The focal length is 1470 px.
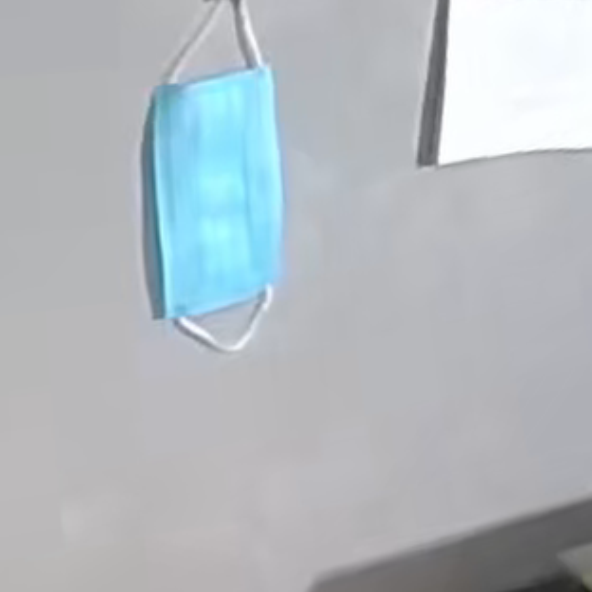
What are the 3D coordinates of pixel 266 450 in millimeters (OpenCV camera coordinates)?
(-22, 118, 1142)

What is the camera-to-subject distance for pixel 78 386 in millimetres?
1045

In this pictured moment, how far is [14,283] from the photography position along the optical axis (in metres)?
1.007

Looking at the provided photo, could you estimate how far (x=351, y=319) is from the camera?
3.839 feet

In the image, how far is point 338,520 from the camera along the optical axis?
124.1cm

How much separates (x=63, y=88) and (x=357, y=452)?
431 millimetres

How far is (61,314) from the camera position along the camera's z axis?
3.367 feet

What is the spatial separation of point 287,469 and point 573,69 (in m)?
0.388

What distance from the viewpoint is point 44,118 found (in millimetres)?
971

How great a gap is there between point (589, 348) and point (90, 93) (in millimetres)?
636

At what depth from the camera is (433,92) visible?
1104 mm

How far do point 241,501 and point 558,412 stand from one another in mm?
412

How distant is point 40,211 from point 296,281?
0.681 ft

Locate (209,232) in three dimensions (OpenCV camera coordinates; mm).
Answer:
(-61, -45, 1039)

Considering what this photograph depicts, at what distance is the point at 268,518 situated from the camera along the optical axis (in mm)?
1164

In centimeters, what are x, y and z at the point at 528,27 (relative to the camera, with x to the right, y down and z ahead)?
(17.8, -20.6, 111.2)

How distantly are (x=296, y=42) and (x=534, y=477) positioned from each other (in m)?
0.583

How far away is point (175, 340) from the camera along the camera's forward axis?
3.503 ft
